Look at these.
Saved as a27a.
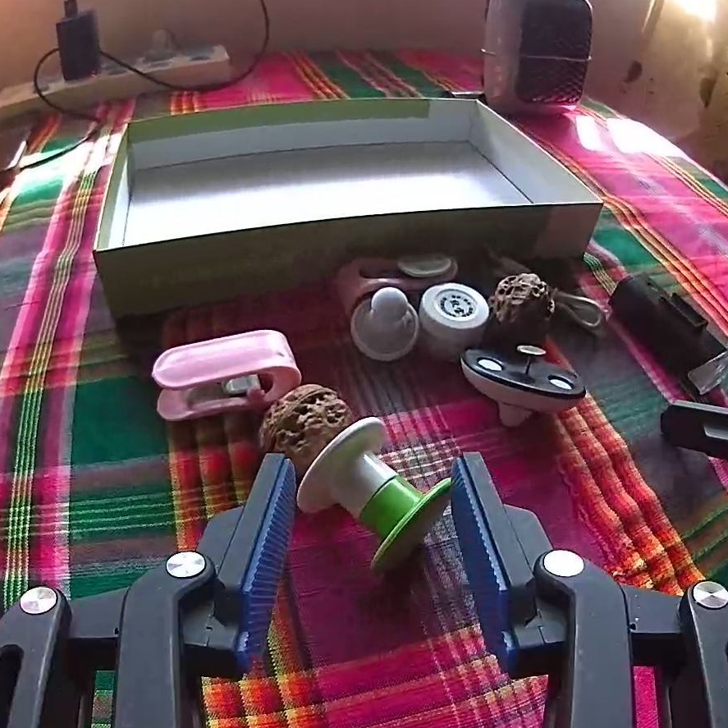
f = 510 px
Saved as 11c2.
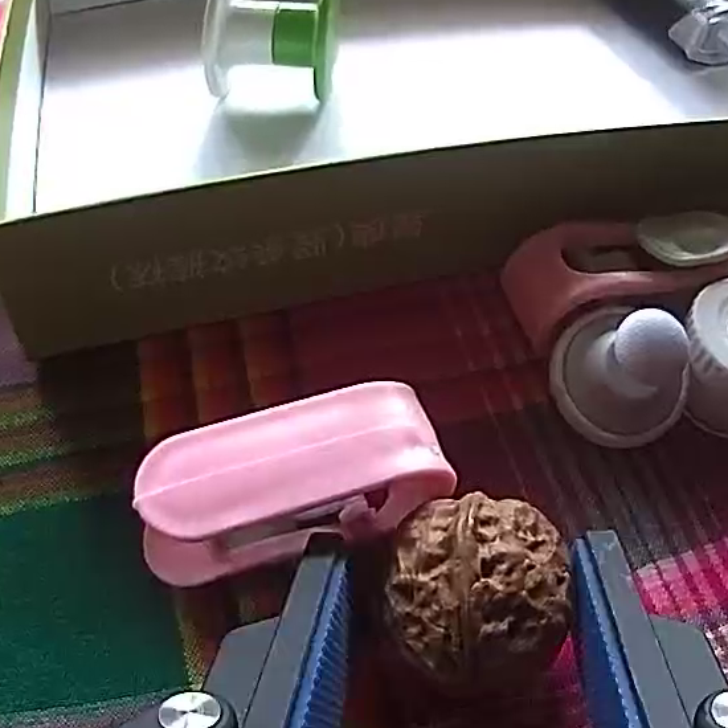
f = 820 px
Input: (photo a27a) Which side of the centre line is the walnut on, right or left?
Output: right
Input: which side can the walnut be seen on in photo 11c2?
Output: right
